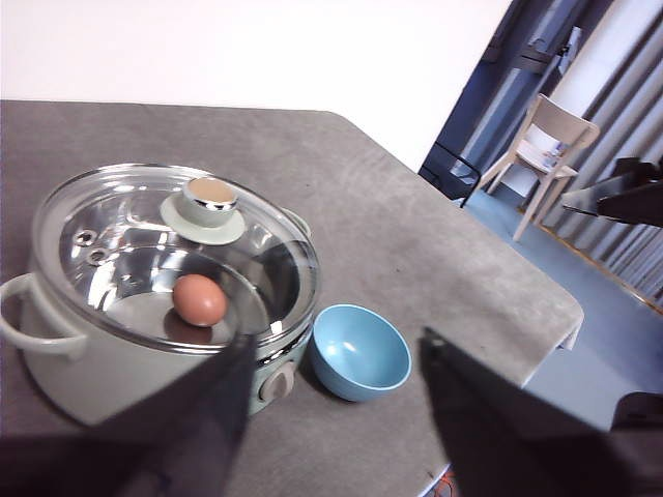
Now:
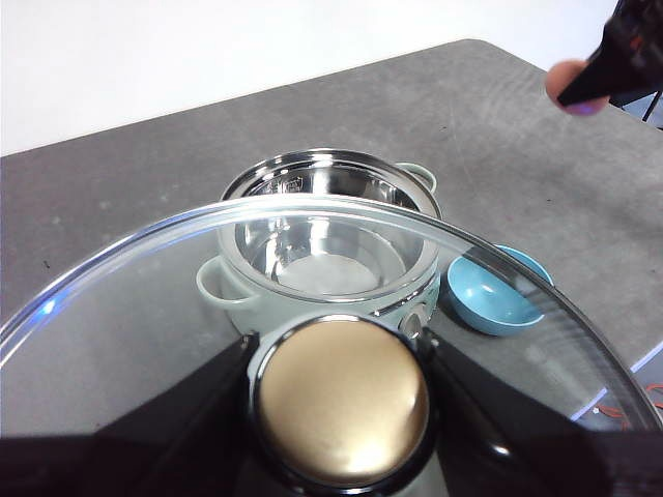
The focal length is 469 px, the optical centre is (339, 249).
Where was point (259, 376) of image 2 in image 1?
moved
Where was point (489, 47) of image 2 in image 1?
[348, 123]
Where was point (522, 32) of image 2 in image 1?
[374, 120]
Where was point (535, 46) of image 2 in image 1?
[382, 134]
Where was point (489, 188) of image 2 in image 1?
[346, 251]
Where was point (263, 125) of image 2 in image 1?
[107, 139]
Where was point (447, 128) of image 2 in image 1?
[309, 187]
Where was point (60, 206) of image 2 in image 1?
out of view
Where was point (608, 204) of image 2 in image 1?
[446, 281]
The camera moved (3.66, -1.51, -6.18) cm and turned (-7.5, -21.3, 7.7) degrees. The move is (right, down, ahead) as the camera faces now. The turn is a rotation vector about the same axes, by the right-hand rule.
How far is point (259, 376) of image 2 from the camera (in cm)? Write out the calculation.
Same point in image 1: it moved, so can't triangulate
Depth ≈ 10.4 cm
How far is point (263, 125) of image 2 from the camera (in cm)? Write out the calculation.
Same point in image 1: (107, 139)
Lens distortion: small
With the camera's turn undone = (107, 139) rotated by (7.5, 21.3, -7.7) degrees = (278, 106)
Shift in y = 106 - 125 = -19 px
Pixels from centre = 106 - 249 = -143 px
Depth = (focal length × move down - pixels from centre × move ahead) / shift = (469 × (-1.51) - (-143) × (-6.18)) / (-19) = (-708.19 - 883.74) / (-19) = -1591.93 / (-19) = 83.8 cm
